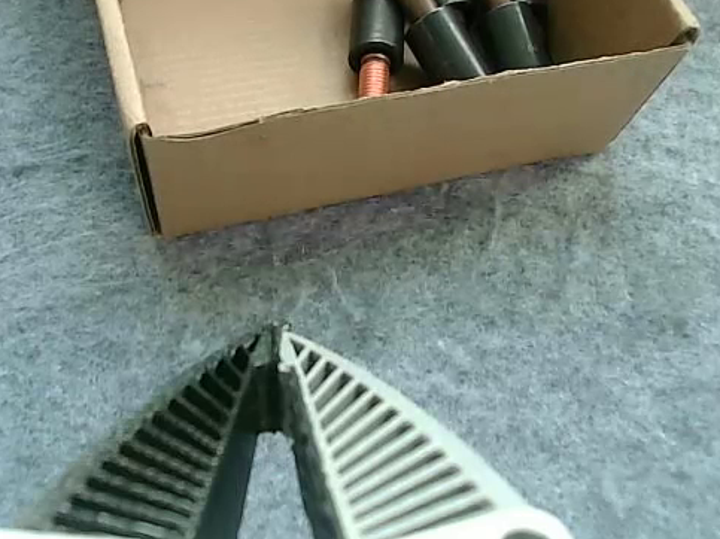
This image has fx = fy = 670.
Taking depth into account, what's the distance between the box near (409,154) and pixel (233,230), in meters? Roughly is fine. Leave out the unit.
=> 0.06
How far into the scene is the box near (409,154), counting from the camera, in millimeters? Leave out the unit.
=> 189
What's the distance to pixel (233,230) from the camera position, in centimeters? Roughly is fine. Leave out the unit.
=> 19
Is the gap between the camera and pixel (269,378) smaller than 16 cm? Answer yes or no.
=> yes
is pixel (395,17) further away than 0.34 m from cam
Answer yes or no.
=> no
